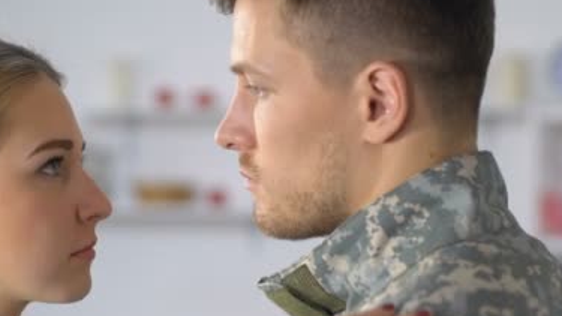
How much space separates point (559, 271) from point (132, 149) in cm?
402

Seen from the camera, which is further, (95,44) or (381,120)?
(95,44)

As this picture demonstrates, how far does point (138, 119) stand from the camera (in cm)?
505

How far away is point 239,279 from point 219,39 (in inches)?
46.1

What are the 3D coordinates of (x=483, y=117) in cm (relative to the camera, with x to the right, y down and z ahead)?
(91, -18, 471)

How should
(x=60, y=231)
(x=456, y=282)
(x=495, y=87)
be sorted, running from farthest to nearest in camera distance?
(x=495, y=87)
(x=60, y=231)
(x=456, y=282)

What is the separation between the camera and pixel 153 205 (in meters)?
4.87

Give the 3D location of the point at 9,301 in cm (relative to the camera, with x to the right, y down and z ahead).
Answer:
(-43, 23, 163)

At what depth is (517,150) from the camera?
474 cm

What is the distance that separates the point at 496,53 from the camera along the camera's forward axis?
188 inches

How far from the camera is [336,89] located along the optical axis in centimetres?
133

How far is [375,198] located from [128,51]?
12.9ft

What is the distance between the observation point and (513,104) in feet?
15.0

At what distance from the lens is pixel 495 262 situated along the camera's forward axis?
1128 mm

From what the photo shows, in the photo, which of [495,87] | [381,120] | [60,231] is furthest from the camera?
[495,87]

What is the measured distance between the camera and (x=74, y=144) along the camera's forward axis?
1663 mm

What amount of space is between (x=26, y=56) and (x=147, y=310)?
3.55m

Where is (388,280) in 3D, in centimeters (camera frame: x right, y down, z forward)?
(13, 14, 121)

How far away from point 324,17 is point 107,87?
3.84 metres

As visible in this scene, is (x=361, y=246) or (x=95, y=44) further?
(x=95, y=44)

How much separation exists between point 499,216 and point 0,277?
0.79 meters

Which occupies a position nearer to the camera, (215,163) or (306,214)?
(306,214)

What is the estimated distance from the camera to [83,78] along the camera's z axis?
5.11 m
